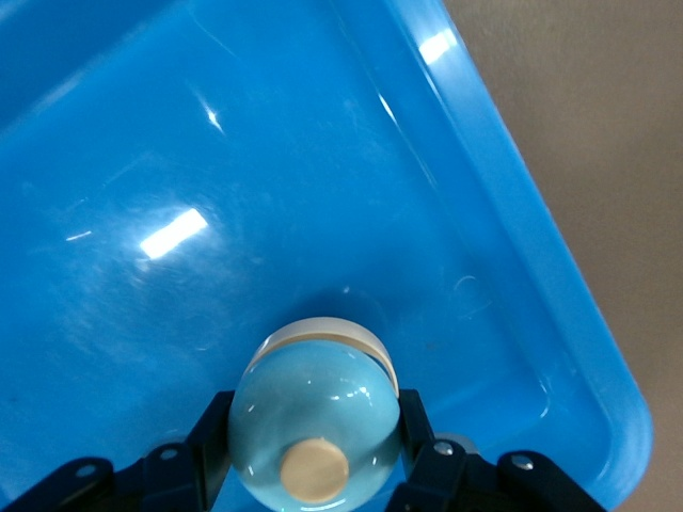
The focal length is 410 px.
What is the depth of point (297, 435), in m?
0.118
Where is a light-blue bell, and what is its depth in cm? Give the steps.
Position in the image: (314, 426)
Edges: (229, 414), (399, 414)
Apparent size = 399 - 229 = 170 px
True size ~ 5.3 cm
Depth = focal length * true size / apparent size = 410 * 5.3 / 170 = 12.8 cm
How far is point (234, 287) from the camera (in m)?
0.171
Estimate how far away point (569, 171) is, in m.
0.157
